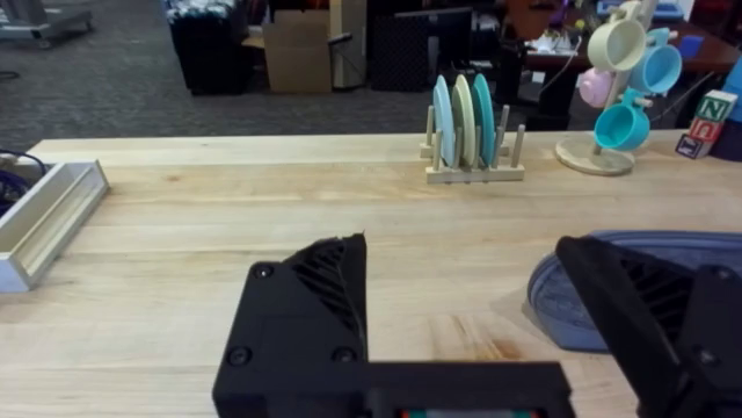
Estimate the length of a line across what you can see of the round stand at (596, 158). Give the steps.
Physical size ~ 10.0 cm
Endpoints: (557, 144), (629, 171)
Size in pixels = sqrt((629 - 557)**2 + (171 - 144)**2) = 77 px
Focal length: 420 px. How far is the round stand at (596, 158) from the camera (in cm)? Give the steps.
Distance from the camera = focal length * physical size / size in pixels = 420 * 10.0 / 77 = 54.5 cm
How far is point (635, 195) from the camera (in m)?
0.52
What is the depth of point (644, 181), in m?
0.54
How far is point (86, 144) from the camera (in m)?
0.64
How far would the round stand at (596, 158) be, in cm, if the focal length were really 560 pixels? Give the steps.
Distance from the camera = focal length * physical size / size in pixels = 560 * 10.0 / 77 = 72.7 cm
